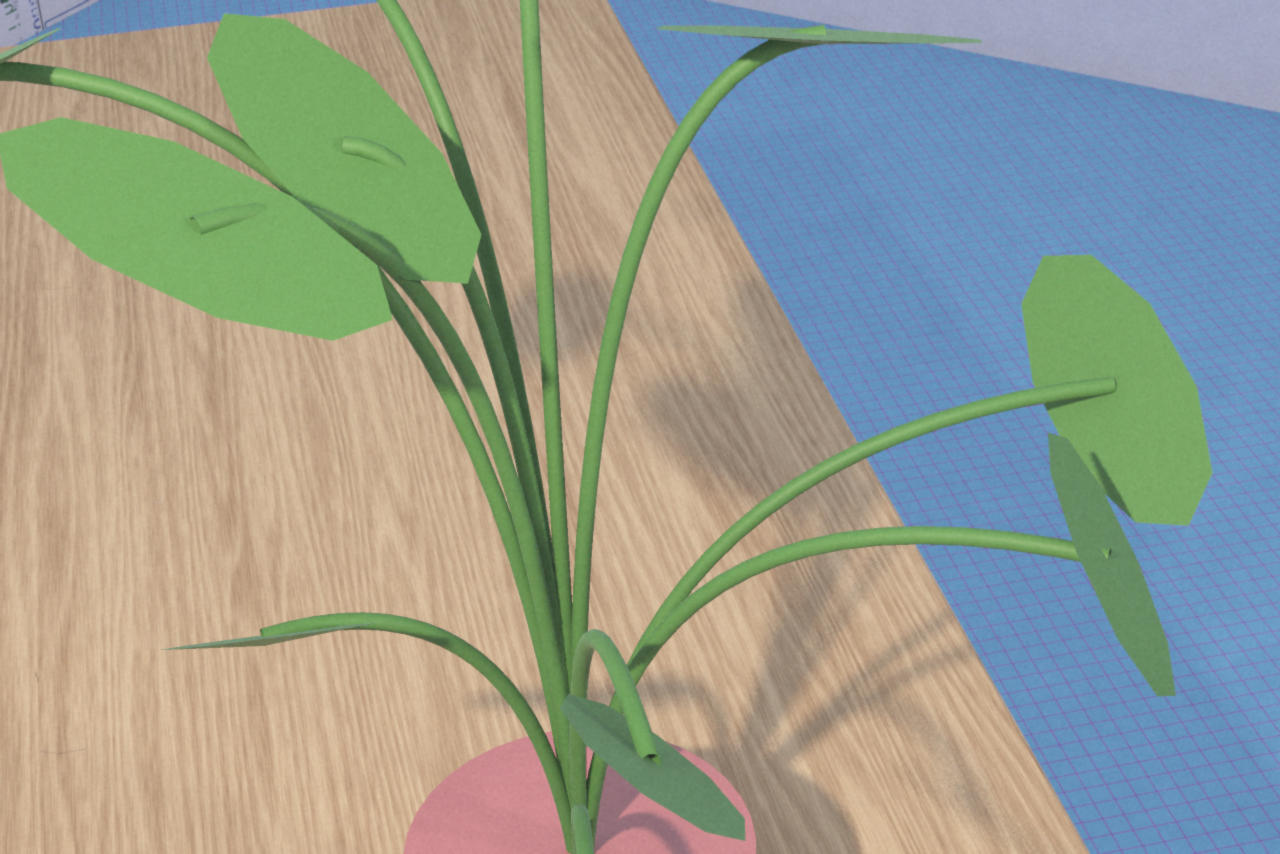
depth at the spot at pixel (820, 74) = 2.93 m
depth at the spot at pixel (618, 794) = 0.58 m
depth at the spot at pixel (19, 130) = 0.41 m
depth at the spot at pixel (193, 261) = 0.40 m
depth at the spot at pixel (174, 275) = 0.40 m
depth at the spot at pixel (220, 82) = 0.45 m
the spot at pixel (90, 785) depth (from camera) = 0.71 m
